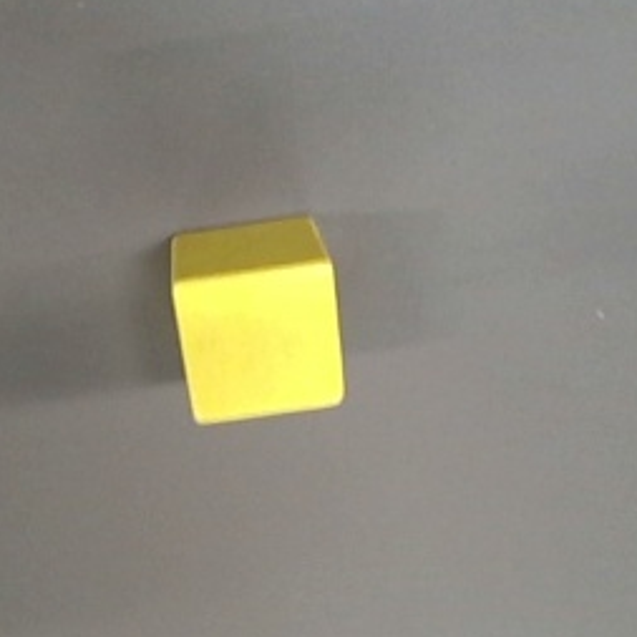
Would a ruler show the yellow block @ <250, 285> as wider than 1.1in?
yes
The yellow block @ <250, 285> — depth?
~0.296m
